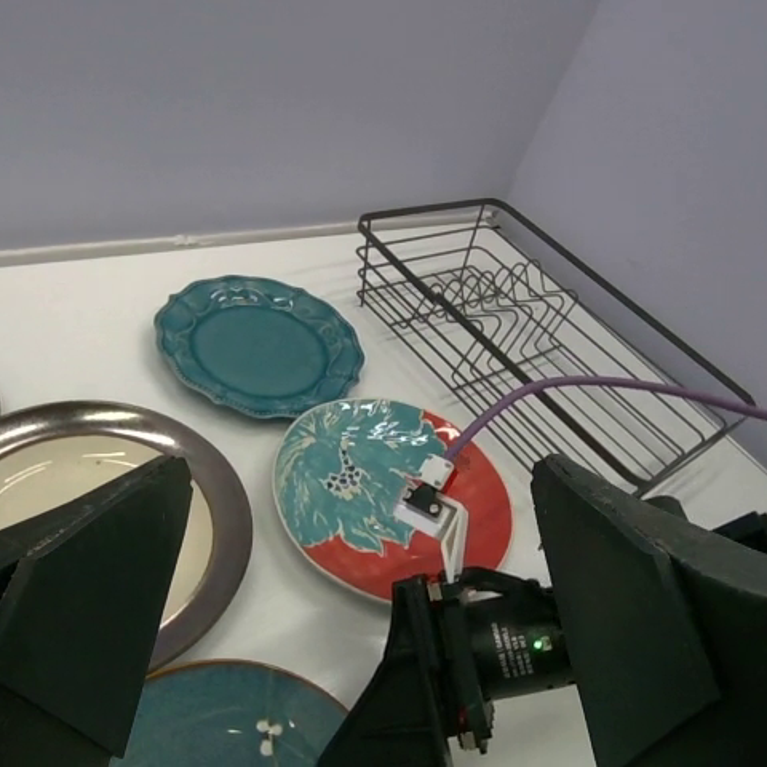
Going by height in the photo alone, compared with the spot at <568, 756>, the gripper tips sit higher.
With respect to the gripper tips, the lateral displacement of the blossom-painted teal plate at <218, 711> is 10cm to the left.
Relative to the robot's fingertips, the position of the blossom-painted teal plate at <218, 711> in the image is lower.
